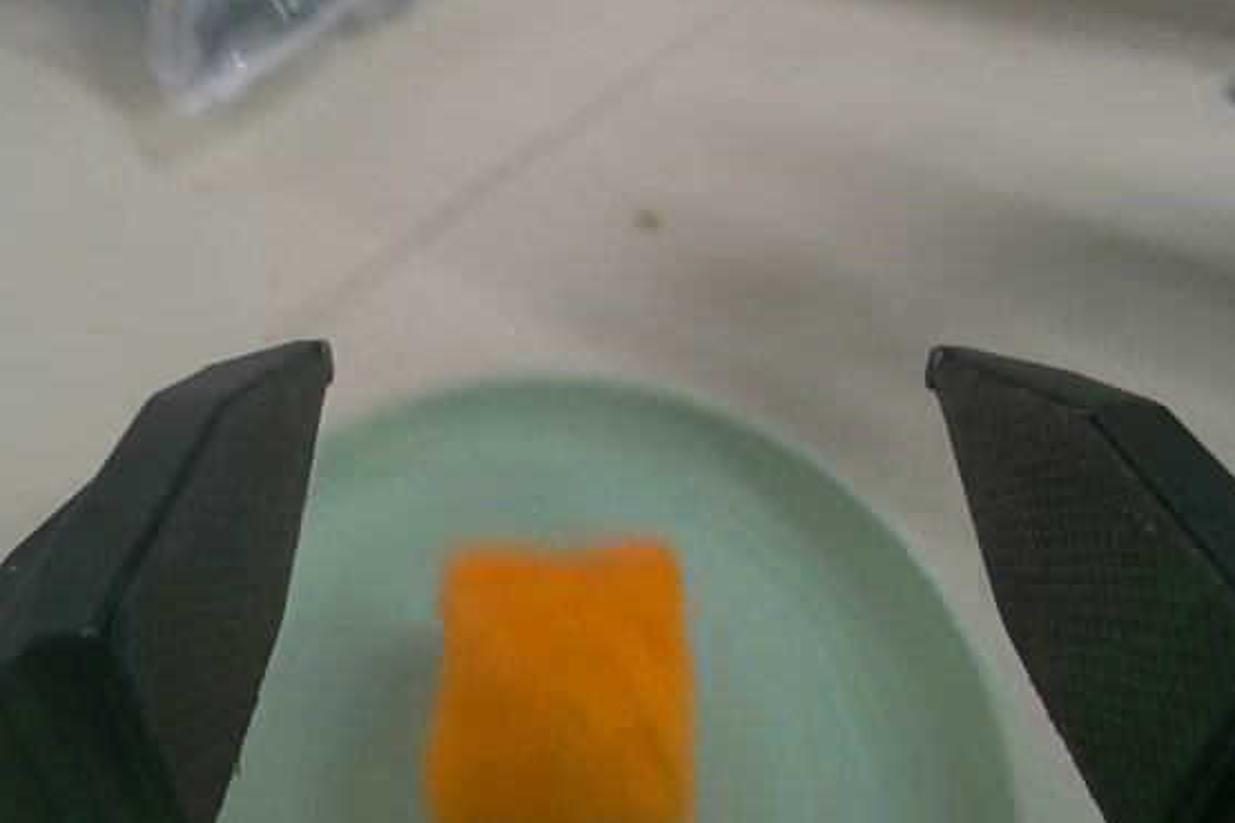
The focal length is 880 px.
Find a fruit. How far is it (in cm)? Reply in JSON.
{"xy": [562, 679], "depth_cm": 16.3}
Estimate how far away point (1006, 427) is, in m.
0.088
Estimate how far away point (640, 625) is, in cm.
17.1
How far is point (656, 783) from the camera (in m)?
0.154
